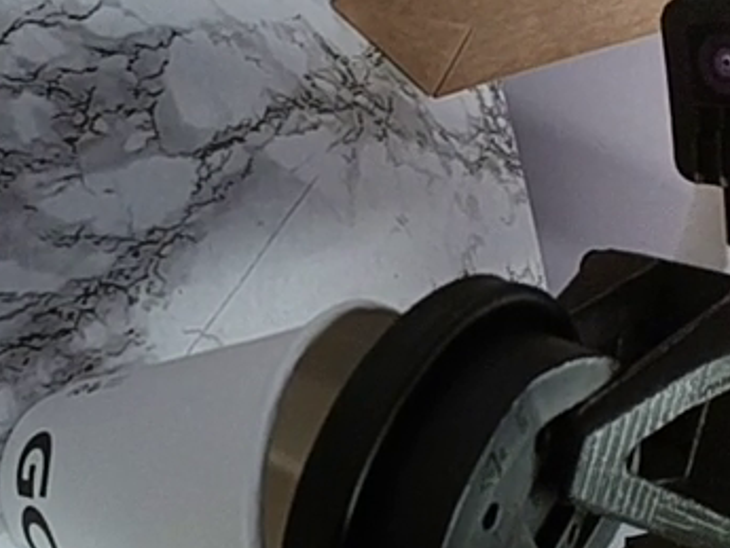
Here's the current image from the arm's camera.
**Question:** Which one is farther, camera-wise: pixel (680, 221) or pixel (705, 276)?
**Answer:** pixel (680, 221)

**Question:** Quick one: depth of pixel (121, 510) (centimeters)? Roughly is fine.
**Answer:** 13 centimetres

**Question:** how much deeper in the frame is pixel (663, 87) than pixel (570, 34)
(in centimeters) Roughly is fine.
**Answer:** 20 centimetres

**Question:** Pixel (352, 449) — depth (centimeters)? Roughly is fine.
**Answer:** 10 centimetres

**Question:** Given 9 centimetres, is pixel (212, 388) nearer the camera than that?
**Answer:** no

